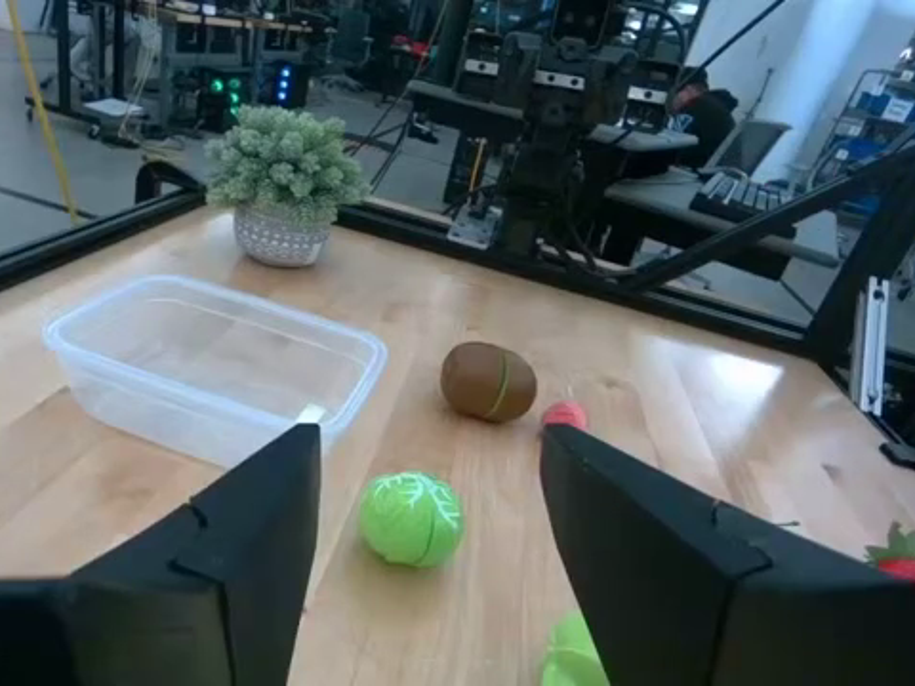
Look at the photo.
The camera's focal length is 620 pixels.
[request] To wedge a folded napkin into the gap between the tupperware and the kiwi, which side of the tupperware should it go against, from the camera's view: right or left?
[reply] right
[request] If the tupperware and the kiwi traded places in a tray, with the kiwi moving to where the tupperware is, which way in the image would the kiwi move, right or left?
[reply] left
